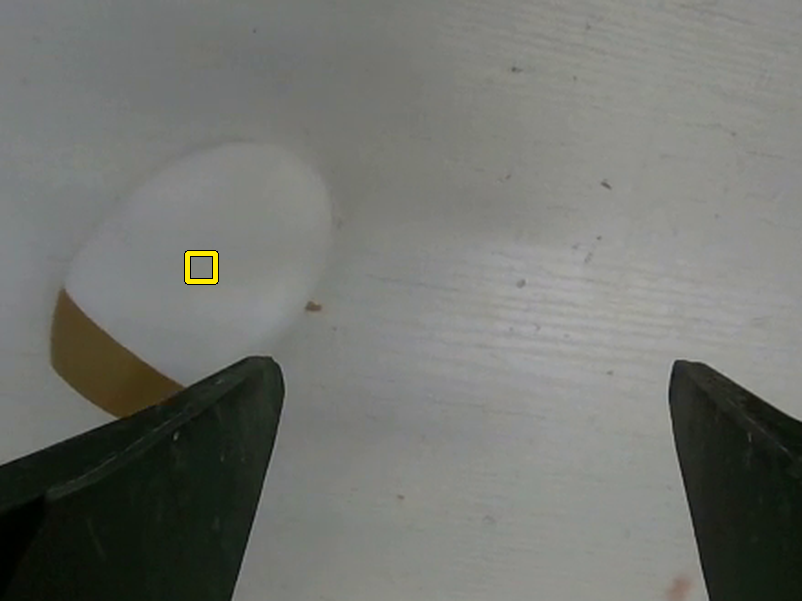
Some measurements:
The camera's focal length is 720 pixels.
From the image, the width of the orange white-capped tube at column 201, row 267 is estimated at 6.4 centimetres.
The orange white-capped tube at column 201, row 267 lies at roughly 23.3 centimetres from the camera.
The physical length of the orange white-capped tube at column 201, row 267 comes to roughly 10.1 centimetres.
